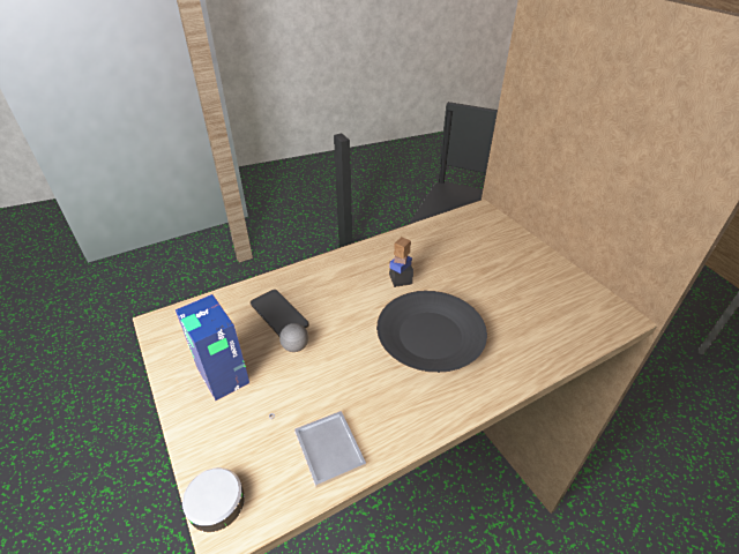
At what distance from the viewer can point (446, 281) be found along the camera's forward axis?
1115mm

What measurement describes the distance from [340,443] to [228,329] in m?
0.267

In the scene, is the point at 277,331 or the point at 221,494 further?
the point at 277,331

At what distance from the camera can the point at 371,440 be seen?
0.812 meters

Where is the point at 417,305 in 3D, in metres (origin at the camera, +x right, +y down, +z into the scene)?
(0.104, 0.061, 1.040)

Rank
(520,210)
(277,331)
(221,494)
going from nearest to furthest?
(221,494)
(277,331)
(520,210)

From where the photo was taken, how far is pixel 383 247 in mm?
1210

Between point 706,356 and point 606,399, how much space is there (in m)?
1.276

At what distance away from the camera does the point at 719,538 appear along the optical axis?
1.559 metres

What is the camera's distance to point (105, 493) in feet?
5.457

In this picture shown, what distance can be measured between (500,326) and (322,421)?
0.426 metres

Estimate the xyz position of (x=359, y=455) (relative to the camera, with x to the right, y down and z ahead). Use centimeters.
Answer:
(-1.6, 29.1, 78.1)

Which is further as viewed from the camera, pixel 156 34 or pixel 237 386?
pixel 156 34

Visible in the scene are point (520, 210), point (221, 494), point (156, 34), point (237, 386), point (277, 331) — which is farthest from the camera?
point (156, 34)

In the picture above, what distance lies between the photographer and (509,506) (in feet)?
5.364

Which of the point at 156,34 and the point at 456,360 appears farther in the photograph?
the point at 156,34

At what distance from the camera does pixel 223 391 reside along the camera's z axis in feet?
2.843

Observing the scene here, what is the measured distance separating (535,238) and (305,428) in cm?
77.2

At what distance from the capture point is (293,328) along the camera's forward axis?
0.926 m

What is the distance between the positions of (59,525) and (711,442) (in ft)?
7.674

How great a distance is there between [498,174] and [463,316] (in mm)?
482

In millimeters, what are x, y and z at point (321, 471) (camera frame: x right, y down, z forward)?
(-77, 312, 768)

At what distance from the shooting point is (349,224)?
2.455 m
